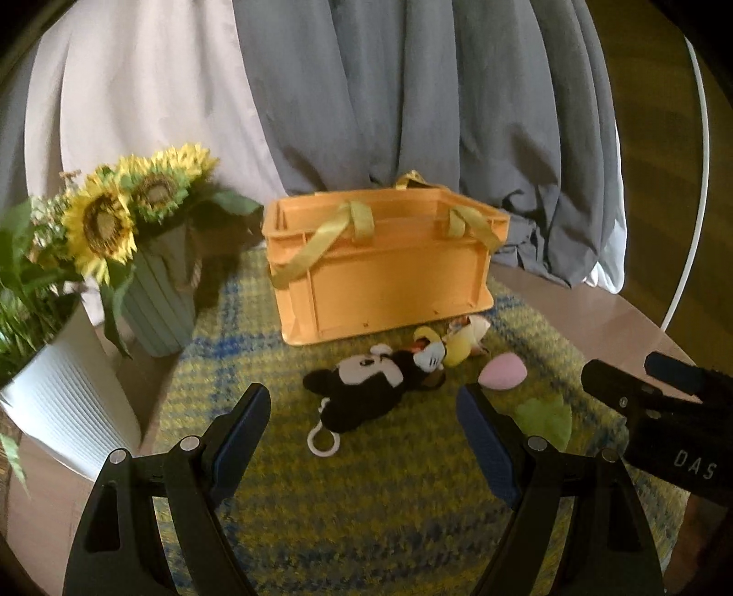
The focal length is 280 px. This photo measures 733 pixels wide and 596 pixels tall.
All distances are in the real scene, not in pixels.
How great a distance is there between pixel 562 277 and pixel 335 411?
1.688 ft

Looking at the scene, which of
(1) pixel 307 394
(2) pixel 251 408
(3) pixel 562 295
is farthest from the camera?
(3) pixel 562 295

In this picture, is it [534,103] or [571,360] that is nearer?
[571,360]

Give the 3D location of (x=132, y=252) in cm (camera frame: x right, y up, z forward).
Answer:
(-20.6, 5.3, 18.4)

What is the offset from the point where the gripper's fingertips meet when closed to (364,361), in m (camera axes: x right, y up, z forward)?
(0.001, -0.007, 0.108)

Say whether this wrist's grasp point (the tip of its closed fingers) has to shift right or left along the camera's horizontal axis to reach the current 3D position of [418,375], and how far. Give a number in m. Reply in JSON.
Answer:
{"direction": "right", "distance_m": 0.050}

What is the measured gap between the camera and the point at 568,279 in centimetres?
45.0

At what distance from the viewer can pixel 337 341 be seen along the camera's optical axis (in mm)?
335

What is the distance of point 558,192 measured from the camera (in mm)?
421

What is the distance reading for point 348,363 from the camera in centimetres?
23.7

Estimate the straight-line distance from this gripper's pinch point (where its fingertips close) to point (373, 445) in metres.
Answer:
0.121

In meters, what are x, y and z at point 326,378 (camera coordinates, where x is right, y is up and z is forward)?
(-0.033, -0.059, 0.246)

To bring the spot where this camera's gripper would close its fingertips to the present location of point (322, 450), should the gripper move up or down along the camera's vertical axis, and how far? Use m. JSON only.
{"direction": "down", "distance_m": 0.083}

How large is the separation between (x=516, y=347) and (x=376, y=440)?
21.4 cm

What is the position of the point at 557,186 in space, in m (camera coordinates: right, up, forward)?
(0.378, 0.244, 0.413)

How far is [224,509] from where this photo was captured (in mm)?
163

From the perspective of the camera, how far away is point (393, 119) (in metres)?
0.387

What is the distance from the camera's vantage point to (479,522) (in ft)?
0.505

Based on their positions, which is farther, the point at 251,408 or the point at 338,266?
the point at 338,266

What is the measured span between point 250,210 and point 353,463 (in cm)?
36.5

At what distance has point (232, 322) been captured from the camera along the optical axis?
0.375 m

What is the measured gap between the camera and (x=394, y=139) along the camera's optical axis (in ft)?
1.342

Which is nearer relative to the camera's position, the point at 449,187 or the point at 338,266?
the point at 338,266

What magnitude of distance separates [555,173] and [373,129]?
350 mm

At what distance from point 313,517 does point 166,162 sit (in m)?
0.405

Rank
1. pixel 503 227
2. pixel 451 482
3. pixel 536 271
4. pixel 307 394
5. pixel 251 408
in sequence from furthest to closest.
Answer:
pixel 536 271 → pixel 503 227 → pixel 307 394 → pixel 451 482 → pixel 251 408

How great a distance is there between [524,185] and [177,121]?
65.1 cm
